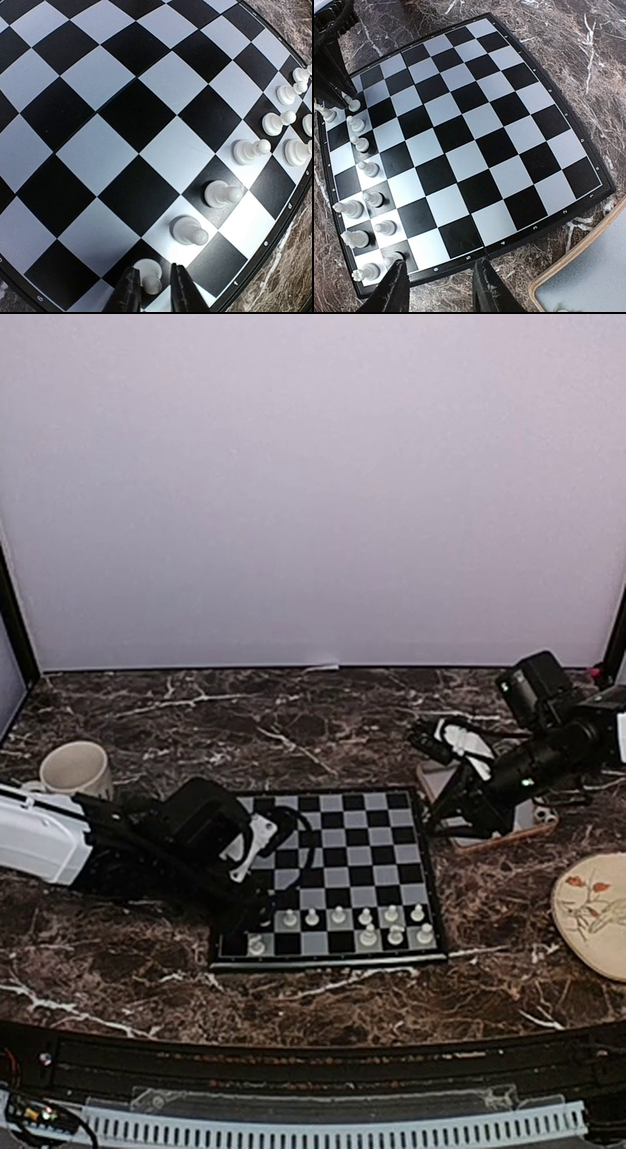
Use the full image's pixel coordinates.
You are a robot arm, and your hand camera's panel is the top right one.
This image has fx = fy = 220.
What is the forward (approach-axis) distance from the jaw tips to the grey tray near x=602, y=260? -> 42mm
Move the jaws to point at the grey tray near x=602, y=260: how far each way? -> right 161mm and down 77mm
